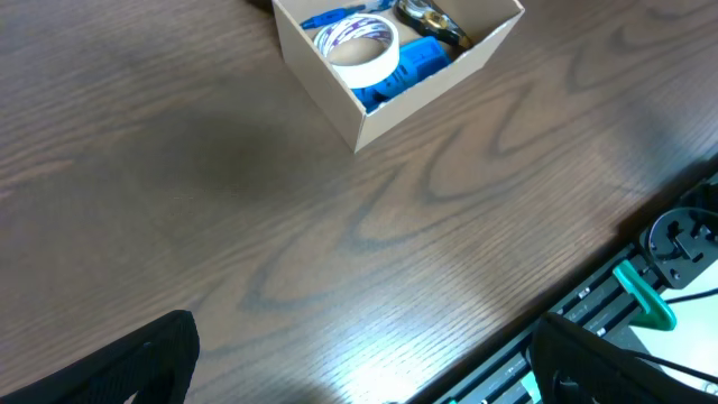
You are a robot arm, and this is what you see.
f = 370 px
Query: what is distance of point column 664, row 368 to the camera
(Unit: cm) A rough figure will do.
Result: 38 cm
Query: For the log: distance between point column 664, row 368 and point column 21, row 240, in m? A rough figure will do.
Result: 0.66 m
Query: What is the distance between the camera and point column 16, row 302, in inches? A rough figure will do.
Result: 13 in
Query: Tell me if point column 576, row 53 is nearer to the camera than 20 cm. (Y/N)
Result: N
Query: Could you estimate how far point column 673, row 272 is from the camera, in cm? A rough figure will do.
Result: 38 cm
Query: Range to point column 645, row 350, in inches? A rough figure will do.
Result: 15 in
